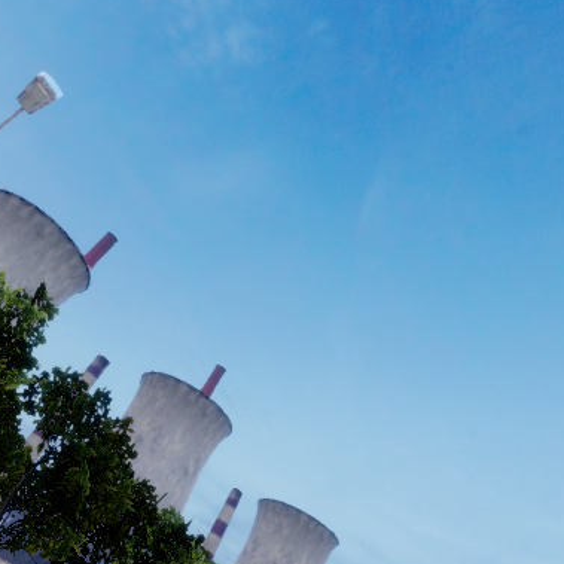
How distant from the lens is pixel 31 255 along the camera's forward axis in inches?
2975

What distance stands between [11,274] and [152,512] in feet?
212

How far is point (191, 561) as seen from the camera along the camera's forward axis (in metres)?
18.0

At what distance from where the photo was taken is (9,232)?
74.4 metres

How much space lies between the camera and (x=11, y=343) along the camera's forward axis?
13.9 meters

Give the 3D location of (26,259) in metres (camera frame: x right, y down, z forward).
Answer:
(-42.32, -3.57, 74.81)

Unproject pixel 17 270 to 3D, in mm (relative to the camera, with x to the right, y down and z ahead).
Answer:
(-43155, -1827, 73577)

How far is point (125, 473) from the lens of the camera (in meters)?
16.7

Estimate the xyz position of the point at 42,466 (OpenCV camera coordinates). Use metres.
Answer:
(-9.22, 7.10, 17.35)

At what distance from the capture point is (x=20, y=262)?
74.1 m

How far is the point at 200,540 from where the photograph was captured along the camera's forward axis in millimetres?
20568

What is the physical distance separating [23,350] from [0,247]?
7035 cm

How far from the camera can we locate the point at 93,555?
1736 cm

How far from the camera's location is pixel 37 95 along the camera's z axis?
8.39 metres
